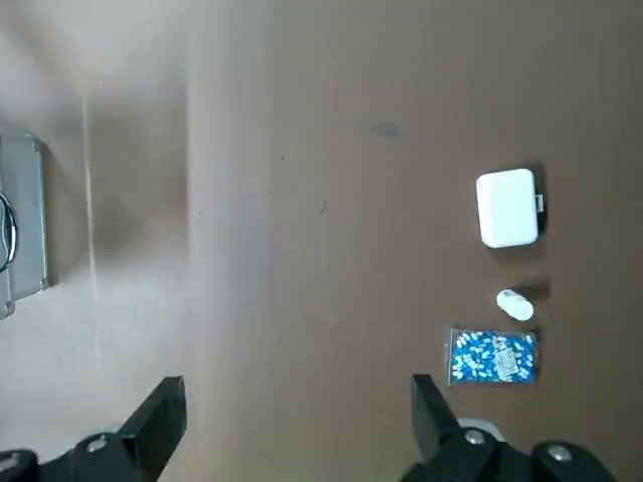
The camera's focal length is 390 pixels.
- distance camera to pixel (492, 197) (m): 0.549
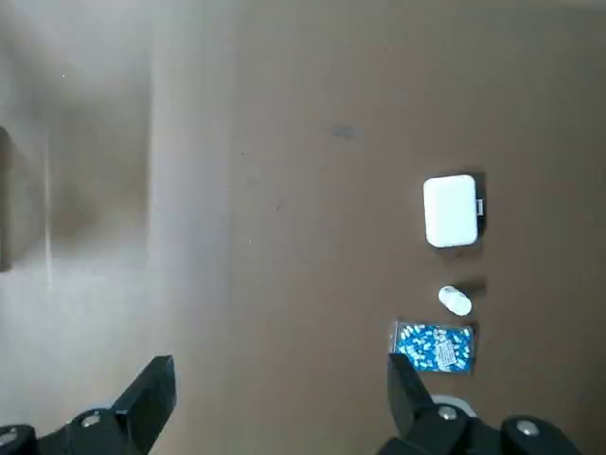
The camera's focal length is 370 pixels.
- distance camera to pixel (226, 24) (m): 0.554
